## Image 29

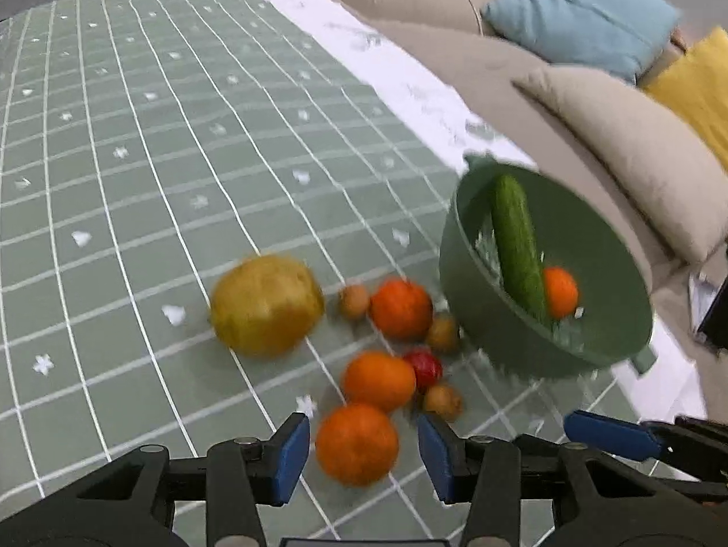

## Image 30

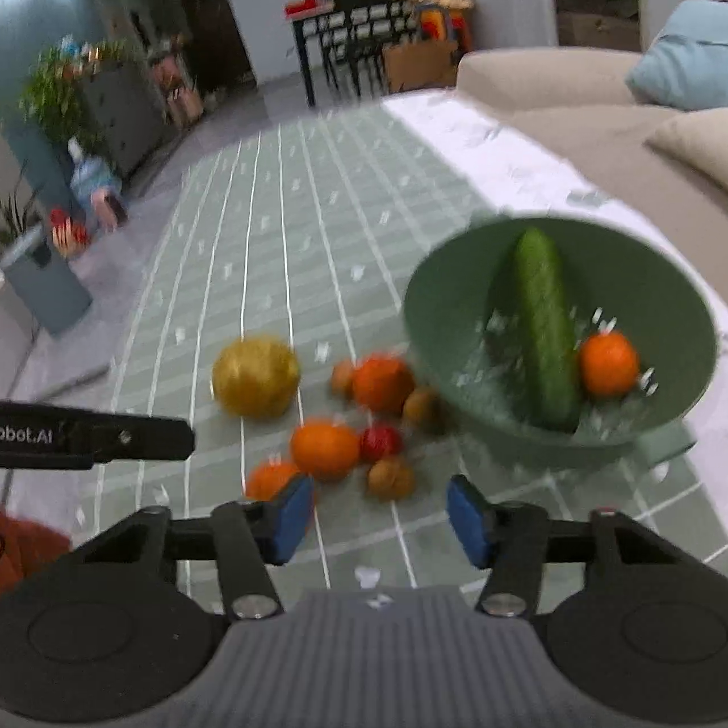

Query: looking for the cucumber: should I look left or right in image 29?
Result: right
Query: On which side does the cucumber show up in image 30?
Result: right
